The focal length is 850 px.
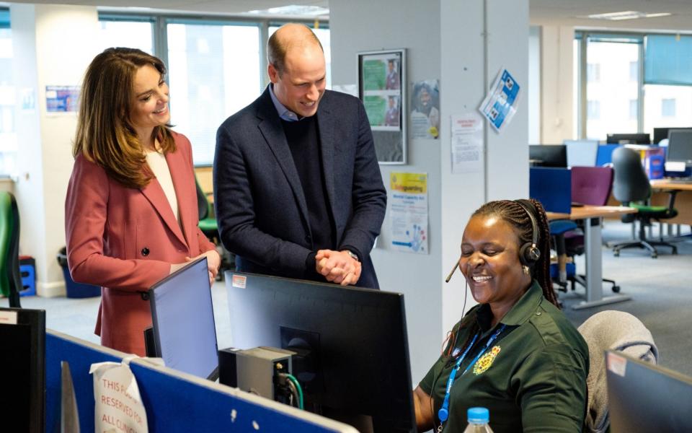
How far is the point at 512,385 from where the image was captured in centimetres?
166

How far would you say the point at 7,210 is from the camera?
448 cm

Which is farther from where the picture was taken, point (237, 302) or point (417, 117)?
point (417, 117)

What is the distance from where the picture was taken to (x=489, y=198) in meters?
4.32

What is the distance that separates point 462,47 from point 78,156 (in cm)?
239

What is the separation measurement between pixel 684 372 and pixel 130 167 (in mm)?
3523

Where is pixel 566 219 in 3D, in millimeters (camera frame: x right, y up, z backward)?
(1608, -24, -6215)

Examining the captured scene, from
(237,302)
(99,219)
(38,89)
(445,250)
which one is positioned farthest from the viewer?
(38,89)

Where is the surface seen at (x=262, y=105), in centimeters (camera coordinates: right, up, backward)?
(-24, 31, -240)

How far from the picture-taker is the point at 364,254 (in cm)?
238

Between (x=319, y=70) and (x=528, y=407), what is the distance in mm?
1038

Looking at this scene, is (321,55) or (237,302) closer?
(237,302)

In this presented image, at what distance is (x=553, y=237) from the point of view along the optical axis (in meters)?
6.09

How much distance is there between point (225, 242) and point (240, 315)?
2.10 feet

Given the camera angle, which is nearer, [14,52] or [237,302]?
[237,302]

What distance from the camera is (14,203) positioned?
450 centimetres

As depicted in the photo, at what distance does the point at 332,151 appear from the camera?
2.40 metres

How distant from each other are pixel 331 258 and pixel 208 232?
5.41 metres

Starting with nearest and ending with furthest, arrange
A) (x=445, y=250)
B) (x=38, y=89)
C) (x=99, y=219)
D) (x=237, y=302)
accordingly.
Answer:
(x=237, y=302), (x=99, y=219), (x=445, y=250), (x=38, y=89)

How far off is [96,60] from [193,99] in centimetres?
692

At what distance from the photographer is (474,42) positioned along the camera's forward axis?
4.16 metres

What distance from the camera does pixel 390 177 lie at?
434 cm

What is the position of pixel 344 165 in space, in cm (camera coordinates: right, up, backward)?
(-1, 14, -243)
